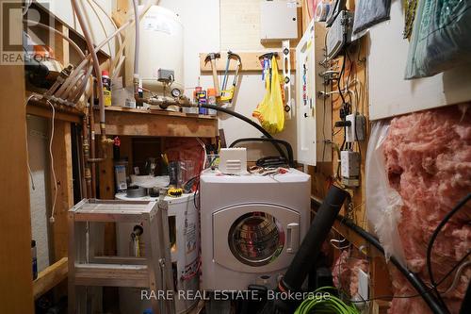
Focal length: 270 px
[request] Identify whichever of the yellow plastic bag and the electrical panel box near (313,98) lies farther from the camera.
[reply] the yellow plastic bag
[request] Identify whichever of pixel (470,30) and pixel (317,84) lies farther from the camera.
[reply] pixel (317,84)
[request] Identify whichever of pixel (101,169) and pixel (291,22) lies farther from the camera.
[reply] pixel (291,22)
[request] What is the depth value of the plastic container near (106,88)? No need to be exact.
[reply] roughly 1.4 meters
